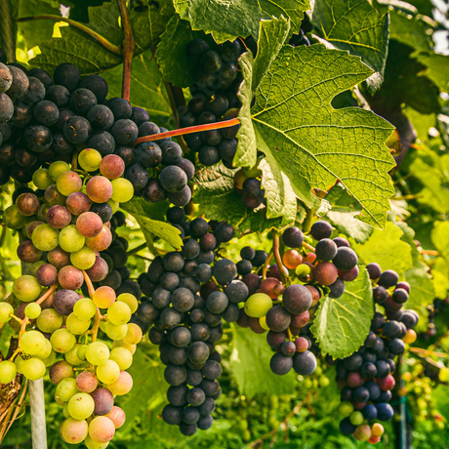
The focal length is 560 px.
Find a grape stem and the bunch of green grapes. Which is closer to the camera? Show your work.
Grape stem: pixel (189, 130), depth ≈ 37.8 cm
Bunch of green grapes: pixel (76, 356), depth ≈ 34.1 cm
Comparison: 34.1 < 37.8
Closer: bunch of green grapes
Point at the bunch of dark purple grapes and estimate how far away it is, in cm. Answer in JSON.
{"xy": [188, 318], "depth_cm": 42.9}
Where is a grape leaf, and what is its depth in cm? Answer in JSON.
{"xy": [322, 129], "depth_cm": 37.6}
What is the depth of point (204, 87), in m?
0.416
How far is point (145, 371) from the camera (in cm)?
52.1
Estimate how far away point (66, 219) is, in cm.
33.4
